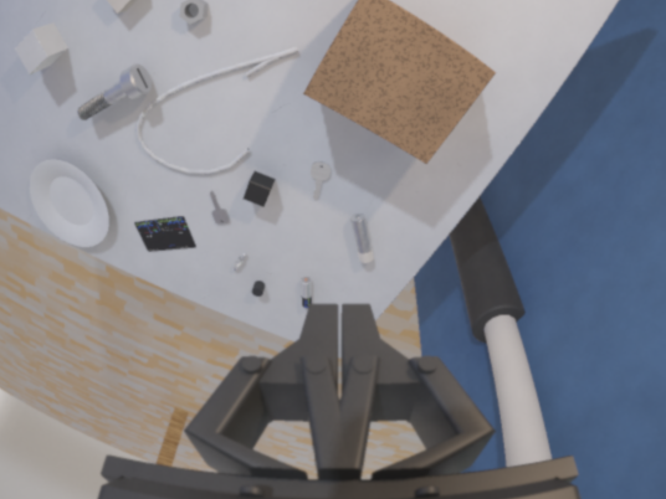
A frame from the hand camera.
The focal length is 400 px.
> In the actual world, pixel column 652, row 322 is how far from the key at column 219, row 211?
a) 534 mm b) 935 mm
a
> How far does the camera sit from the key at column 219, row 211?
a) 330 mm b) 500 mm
b
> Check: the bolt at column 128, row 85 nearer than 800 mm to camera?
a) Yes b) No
a
